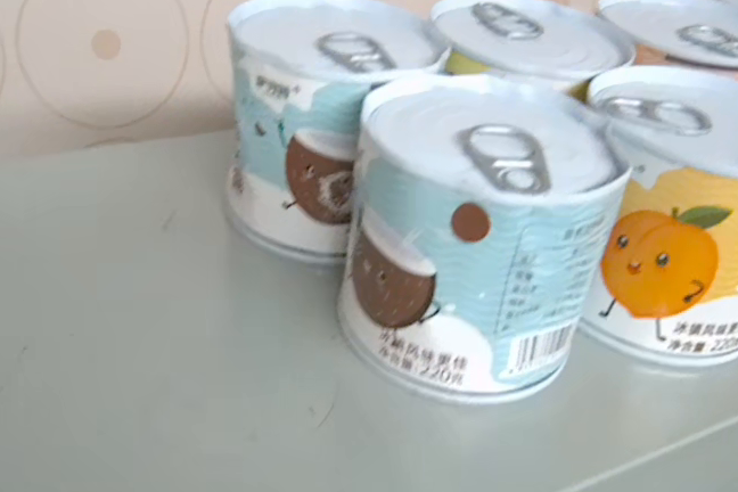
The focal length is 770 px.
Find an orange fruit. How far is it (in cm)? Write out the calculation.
Position in the image: (659, 257)
Edge pixels: (662, 213), (662, 317)
Apparent span = 317 - 213 = 104 px
Actual span: about 3.0 cm
Distance from the camera = focal length * actual span / apparent span = 770 * 3.0 / 104 = 22.2 cm
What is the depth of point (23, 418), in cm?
19.6
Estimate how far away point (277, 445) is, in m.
0.198
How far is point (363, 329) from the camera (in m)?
0.224
